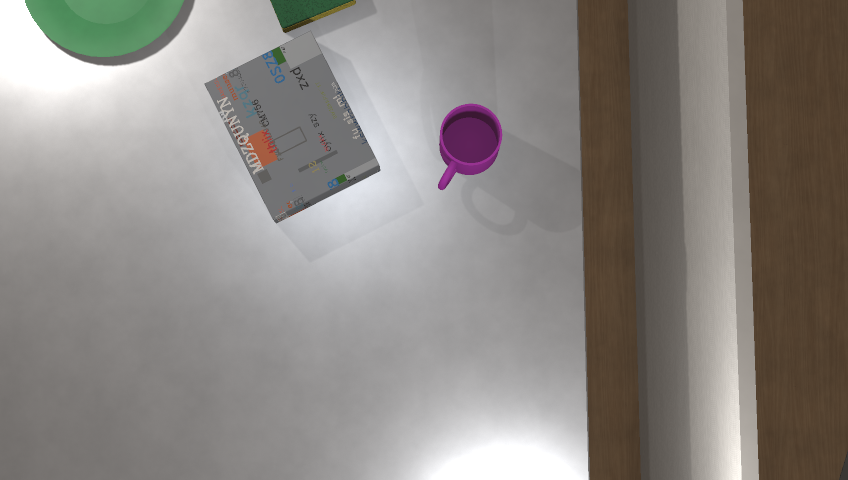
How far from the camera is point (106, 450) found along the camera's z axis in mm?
2345

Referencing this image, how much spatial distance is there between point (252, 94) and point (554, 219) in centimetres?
43.1

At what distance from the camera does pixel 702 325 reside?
92.38 inches

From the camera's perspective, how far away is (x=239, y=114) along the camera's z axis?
7.629 feet

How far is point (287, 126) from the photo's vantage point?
7.624 ft

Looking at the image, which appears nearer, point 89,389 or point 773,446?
point 89,389

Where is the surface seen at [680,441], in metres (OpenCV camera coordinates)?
(0.368, 0.289, 2.565)

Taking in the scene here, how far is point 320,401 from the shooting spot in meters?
2.351

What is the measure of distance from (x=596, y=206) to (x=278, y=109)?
908 mm

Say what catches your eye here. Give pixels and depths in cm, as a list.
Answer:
- box (293, 127): 232.4 cm

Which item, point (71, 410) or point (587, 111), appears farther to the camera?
point (587, 111)

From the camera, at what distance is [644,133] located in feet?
9.569

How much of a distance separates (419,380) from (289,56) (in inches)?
18.00

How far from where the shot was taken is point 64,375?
2.354 m

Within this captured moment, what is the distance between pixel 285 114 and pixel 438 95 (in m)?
0.212

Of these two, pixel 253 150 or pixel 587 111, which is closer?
pixel 253 150

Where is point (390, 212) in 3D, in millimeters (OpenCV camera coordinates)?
(-44, -37, 2375)

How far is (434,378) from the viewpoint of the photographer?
2354 mm
